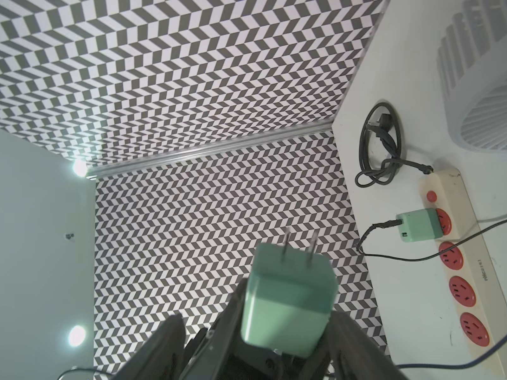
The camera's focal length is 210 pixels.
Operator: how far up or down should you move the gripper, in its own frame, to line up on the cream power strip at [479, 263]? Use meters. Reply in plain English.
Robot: It's 0.098 m down.
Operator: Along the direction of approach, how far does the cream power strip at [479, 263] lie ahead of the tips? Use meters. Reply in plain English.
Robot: Around 0.142 m forward.
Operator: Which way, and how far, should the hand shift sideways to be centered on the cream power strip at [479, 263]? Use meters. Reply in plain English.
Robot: Just about 0.295 m to the right.
